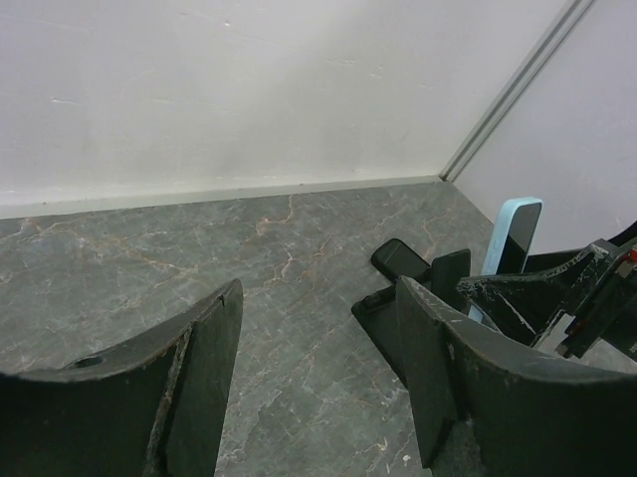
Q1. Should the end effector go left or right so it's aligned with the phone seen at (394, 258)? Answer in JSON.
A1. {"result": "right"}

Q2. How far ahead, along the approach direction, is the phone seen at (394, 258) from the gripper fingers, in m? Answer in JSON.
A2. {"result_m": 0.238}

